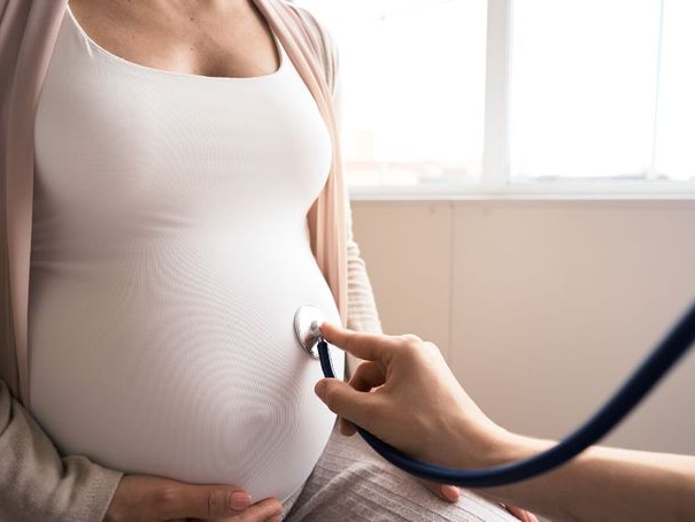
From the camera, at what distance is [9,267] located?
0.58m

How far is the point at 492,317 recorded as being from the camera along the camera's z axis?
1459mm

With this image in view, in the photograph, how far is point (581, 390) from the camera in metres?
1.37

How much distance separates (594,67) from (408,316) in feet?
2.78

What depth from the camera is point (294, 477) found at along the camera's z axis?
65cm

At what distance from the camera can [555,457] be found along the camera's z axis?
1.19 ft

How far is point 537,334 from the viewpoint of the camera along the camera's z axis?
1.41 m

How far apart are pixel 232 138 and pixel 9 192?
9.2 inches

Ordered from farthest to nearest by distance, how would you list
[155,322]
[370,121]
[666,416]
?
[370,121] > [666,416] > [155,322]

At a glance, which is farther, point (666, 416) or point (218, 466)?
point (666, 416)

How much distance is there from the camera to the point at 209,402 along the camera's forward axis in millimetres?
572

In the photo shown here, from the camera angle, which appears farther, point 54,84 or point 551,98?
point 551,98

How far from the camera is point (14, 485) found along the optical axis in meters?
0.54

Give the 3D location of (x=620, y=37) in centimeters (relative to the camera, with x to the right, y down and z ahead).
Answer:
(72, -59, 150)

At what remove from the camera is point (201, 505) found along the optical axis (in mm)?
560

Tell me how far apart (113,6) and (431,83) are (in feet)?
4.14

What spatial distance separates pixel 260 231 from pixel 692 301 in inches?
18.2

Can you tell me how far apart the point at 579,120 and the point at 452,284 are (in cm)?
59

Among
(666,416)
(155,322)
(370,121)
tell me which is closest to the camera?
(155,322)

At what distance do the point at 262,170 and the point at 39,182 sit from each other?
9.3 inches

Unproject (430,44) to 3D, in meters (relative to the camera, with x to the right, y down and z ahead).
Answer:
(0.26, -0.67, 1.76)

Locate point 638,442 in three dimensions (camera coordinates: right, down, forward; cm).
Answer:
(68, 43, 134)

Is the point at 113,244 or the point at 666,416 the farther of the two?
the point at 666,416
